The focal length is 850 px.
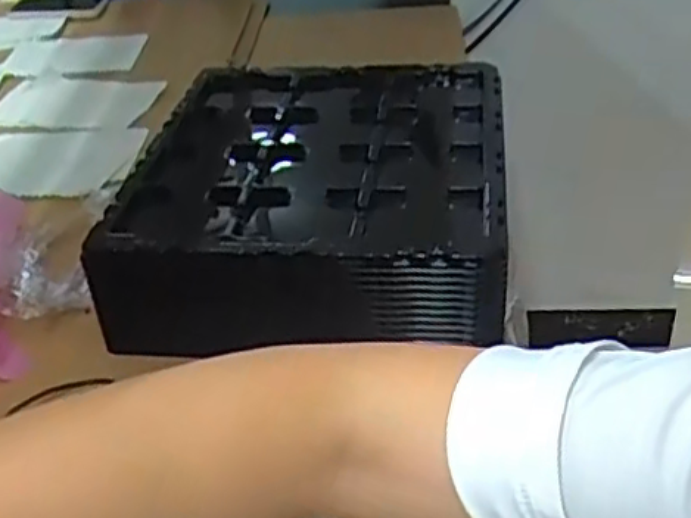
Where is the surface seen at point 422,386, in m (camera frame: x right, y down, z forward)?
(0.030, 0.049, 0.329)

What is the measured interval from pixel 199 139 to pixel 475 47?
0.77 m

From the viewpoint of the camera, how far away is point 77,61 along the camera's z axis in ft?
4.02

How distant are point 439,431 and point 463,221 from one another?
1.454ft

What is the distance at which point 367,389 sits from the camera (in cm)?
32.2

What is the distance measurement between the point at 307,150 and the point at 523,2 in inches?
23.47

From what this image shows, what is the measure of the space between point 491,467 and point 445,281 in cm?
36.9

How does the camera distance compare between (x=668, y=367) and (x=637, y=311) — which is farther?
(x=637, y=311)

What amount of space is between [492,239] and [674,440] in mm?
400

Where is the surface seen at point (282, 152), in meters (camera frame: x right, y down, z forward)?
(-0.060, -0.102, 0.810)

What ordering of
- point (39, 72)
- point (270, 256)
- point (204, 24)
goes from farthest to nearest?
point (204, 24) > point (39, 72) > point (270, 256)

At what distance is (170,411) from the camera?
307 mm

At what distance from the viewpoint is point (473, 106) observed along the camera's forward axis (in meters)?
0.86

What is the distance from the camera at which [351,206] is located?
752mm

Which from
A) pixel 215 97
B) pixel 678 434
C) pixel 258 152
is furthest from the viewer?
pixel 215 97

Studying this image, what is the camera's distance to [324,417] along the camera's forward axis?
12.39 inches

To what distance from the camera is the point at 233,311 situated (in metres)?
0.71

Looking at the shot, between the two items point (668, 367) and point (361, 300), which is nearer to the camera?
point (668, 367)

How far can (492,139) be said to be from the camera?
78.6 cm

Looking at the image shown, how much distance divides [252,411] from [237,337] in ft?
1.37

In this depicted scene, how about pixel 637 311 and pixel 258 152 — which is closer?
pixel 258 152

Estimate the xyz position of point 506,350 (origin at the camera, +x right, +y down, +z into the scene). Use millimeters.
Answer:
(61, 35, 321)

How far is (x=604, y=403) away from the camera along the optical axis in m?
0.28
